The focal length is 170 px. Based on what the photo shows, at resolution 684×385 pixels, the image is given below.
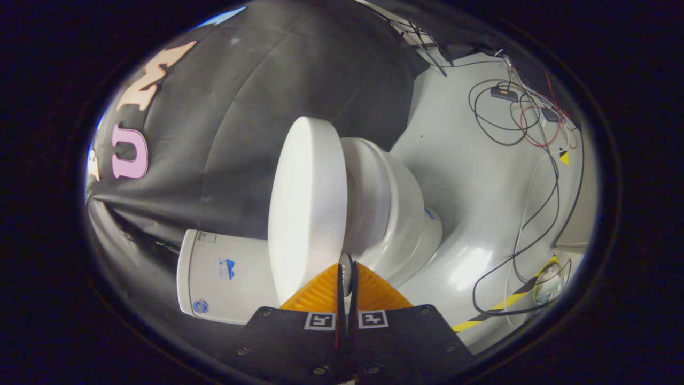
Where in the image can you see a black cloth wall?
(240, 123)

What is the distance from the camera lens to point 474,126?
487mm

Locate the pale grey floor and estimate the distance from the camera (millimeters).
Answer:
[470, 176], 479 millimeters

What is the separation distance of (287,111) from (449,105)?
2.270ft

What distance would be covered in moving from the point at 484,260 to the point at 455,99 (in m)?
0.76

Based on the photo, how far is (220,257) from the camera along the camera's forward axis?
1.272 ft

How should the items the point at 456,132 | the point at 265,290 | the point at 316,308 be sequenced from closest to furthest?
the point at 316,308 < the point at 265,290 < the point at 456,132

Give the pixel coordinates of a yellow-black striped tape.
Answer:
(494, 309)

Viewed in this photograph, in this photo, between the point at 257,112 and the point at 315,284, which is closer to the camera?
the point at 315,284

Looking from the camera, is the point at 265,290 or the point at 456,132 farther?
the point at 456,132

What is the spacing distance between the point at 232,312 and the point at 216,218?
0.58 m

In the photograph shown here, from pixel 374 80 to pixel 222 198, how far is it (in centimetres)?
86.2

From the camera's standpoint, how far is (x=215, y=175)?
1.843 feet

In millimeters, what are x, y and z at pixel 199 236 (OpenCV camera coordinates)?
(-470, 133, 402)

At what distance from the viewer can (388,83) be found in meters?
0.57

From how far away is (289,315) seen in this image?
0.211 ft

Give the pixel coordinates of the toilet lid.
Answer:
[307, 203]

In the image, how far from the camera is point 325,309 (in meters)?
0.08

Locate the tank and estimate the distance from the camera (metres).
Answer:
[224, 275], 0.347 metres

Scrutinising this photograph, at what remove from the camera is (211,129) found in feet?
1.46

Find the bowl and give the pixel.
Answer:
(398, 214)

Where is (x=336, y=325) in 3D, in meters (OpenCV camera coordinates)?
(-0.005, 0.066, 0.061)

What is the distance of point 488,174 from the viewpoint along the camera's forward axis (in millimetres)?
430
